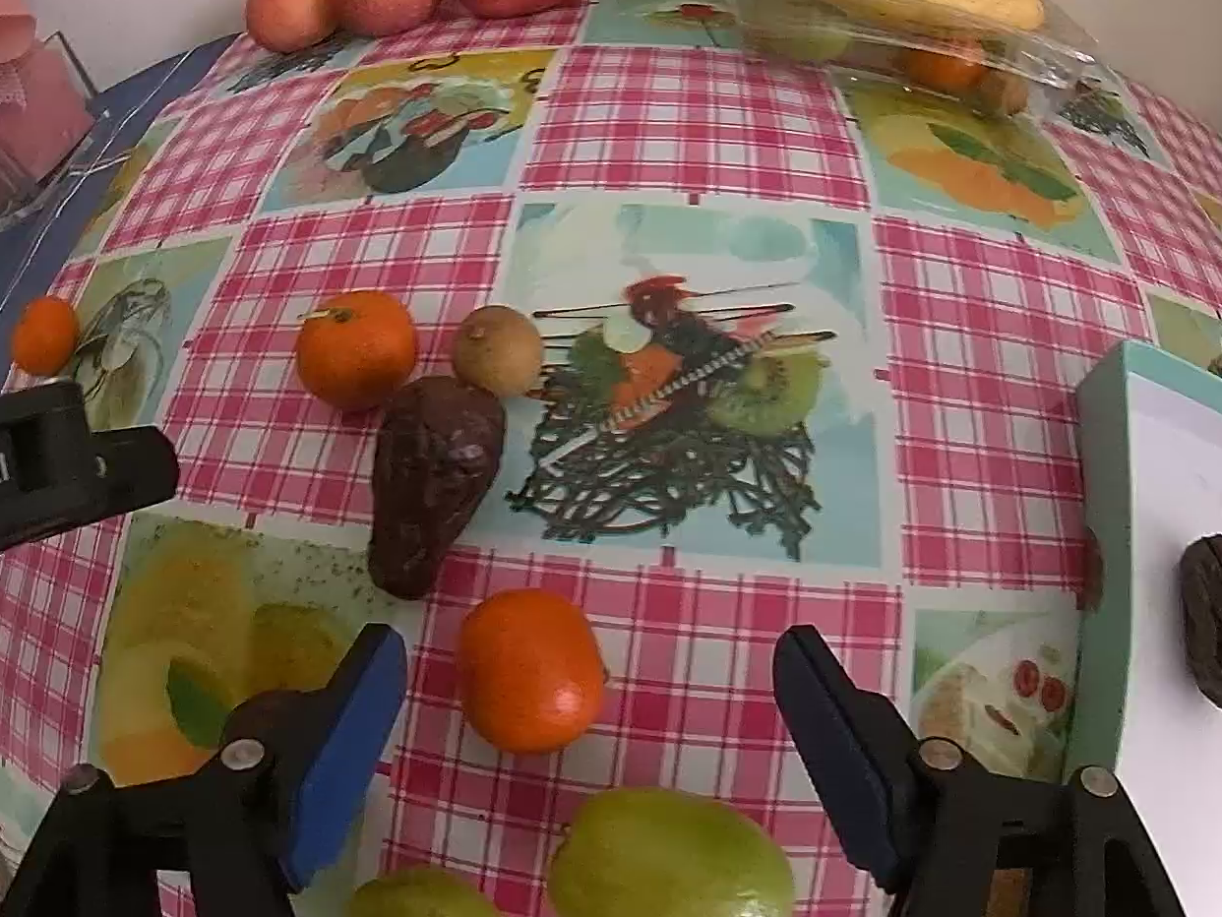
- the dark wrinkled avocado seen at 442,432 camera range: 13 centimetres
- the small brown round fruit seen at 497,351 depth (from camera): 15 centimetres
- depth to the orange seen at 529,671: 11 centimetres
